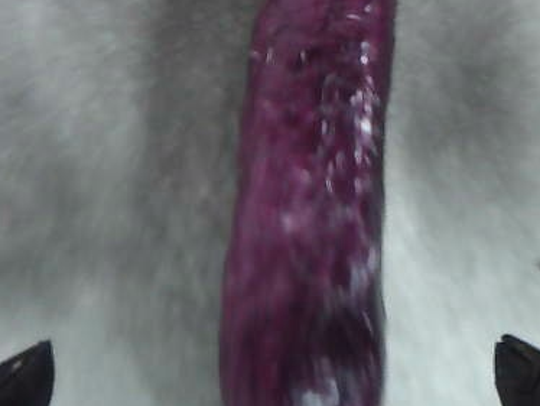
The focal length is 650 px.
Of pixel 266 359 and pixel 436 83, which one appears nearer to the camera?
pixel 266 359

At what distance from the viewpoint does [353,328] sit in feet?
0.50

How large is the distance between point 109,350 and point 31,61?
8.4 centimetres

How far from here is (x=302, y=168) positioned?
0.513 feet

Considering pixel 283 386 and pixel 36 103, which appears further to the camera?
pixel 36 103

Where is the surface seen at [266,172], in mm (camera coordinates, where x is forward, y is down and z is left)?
(158, -7, 1)

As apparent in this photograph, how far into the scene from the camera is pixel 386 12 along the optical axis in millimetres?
166

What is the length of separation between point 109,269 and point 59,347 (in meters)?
0.03

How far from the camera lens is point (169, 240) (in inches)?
7.36

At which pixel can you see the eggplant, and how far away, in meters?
[316,213], 0.155 meters

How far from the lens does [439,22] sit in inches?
7.29

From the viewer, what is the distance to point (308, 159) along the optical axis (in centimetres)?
15.6

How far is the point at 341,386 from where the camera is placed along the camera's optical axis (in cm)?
15.1

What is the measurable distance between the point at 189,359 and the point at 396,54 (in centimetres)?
10.5

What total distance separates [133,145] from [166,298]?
4.5 centimetres

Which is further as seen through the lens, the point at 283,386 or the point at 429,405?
the point at 429,405

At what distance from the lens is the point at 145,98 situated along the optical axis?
18.6cm

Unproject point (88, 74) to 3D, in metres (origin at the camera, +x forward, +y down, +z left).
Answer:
(0.186, -0.036, 0.051)
